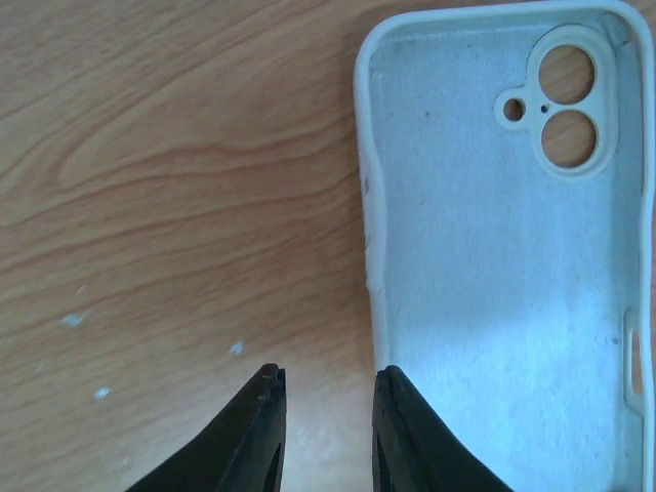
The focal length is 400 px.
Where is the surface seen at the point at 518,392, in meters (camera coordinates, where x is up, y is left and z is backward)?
(-0.045, -0.058, -0.120)

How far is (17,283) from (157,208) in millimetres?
46

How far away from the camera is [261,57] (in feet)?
0.364

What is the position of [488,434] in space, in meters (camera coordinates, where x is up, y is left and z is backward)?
(-0.058, -0.049, -0.121)

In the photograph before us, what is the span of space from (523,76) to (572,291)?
0.064 meters

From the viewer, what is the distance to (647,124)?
11.0 cm

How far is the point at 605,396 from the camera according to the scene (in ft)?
0.398

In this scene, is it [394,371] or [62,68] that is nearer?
[394,371]

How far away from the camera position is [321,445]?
0.123 metres

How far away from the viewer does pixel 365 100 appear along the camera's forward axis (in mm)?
110

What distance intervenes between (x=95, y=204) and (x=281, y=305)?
60 millimetres

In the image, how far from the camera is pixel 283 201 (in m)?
0.115

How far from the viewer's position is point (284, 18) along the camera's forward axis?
0.361ft

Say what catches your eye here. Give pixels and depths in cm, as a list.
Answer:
- white case (492, 287): 11.7 cm

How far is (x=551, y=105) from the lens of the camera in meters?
0.113

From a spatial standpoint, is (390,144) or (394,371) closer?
(394,371)
